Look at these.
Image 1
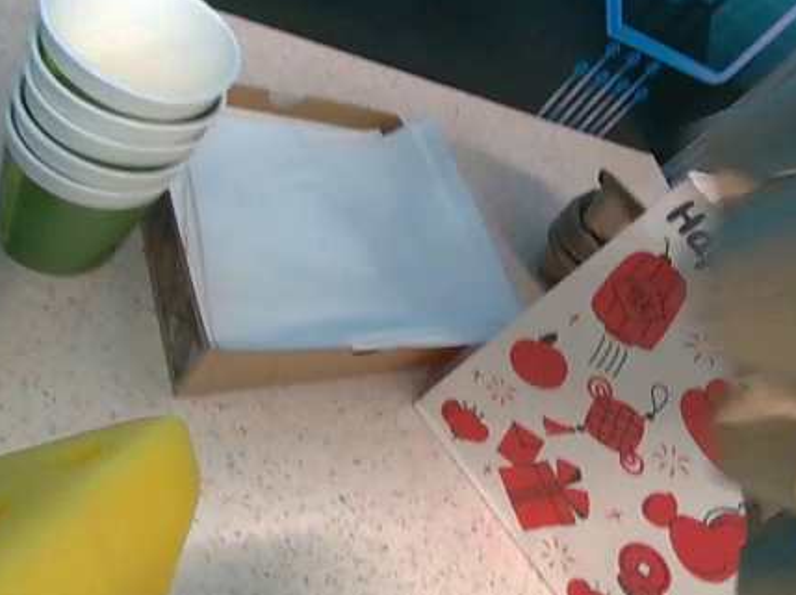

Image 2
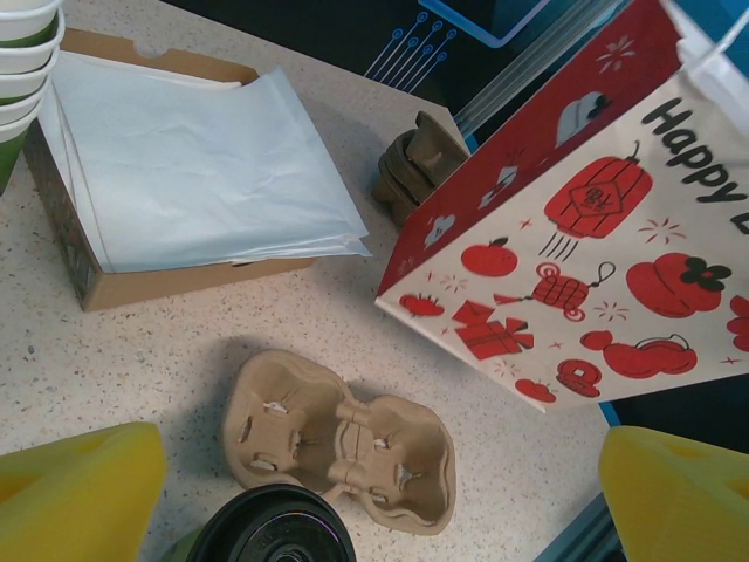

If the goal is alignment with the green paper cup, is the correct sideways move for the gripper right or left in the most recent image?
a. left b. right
a.
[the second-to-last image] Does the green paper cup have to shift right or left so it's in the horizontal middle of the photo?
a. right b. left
a.
